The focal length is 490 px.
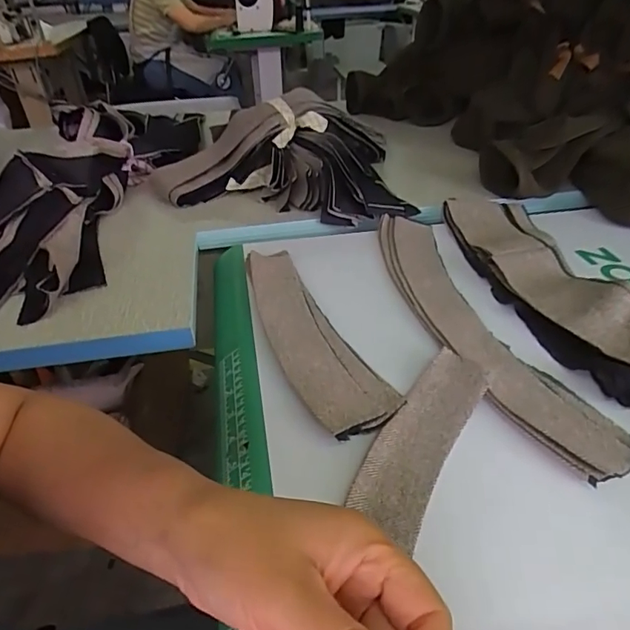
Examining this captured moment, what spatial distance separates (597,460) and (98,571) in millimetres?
1014

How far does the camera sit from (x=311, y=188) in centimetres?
64.7

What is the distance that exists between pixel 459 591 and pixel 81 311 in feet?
1.40

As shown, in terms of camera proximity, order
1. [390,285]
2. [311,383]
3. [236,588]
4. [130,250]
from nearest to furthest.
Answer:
[236,588], [311,383], [390,285], [130,250]

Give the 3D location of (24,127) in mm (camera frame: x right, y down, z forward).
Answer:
(-1389, -900, 2306)

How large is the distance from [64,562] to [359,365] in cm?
92.3

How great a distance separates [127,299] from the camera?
0.52 m

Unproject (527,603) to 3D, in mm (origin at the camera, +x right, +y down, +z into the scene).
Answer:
(118, 160, 281)

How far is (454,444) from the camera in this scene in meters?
0.36

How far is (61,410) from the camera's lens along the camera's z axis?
0.34 m

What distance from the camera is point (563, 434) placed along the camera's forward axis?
361 mm

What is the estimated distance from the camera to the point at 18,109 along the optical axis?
226.6 cm

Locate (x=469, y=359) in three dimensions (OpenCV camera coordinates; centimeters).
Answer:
(12.7, 3.6, 41.4)

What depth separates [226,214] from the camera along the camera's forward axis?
66.9 cm

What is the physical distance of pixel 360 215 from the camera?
632 mm

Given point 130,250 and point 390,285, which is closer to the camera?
point 390,285

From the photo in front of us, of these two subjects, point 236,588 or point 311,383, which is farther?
point 311,383

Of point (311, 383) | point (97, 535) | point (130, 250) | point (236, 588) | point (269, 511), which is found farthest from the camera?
point (130, 250)

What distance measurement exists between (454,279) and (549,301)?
115 millimetres

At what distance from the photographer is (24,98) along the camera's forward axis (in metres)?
2.20

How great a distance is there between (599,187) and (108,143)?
668mm

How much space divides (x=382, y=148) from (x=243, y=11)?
6.093 ft

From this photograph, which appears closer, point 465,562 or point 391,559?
point 391,559
